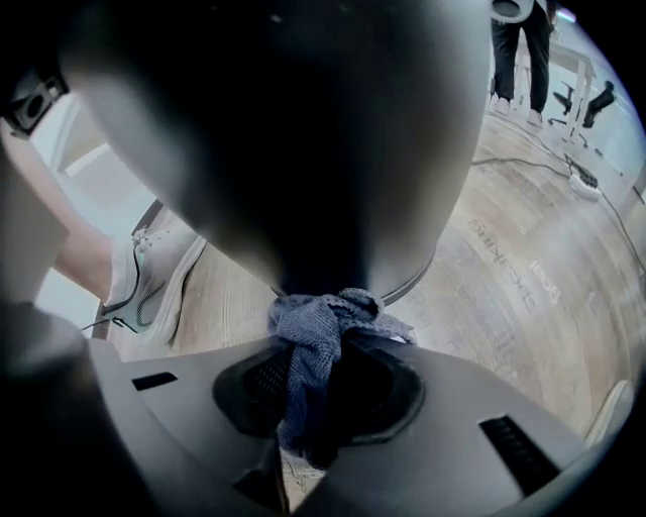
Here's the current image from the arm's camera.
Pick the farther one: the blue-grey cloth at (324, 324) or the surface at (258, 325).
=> The surface at (258, 325), I'd say.
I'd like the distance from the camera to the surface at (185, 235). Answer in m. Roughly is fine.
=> 0.23 m from the camera.
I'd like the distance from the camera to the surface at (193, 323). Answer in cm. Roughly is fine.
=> Roughly 18 cm.
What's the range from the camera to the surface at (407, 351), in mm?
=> Its depth is about 61 mm.
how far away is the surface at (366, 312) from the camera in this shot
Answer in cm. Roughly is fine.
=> I'd estimate 10 cm.
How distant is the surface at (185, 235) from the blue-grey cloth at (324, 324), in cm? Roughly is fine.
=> Somewhere around 31 cm.
